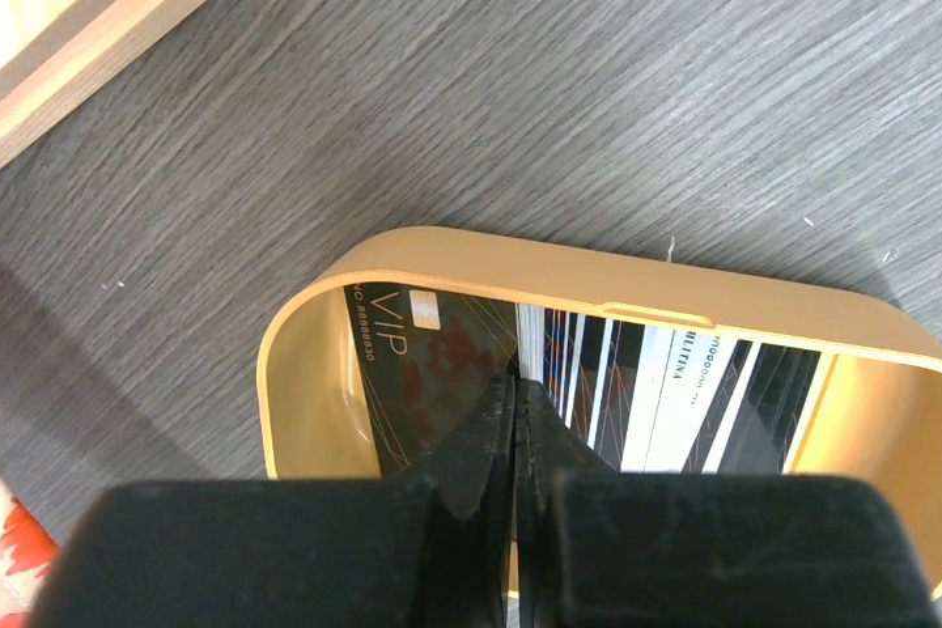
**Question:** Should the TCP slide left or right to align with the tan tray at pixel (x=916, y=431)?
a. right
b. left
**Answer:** a

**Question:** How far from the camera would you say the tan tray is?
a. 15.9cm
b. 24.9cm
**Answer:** a

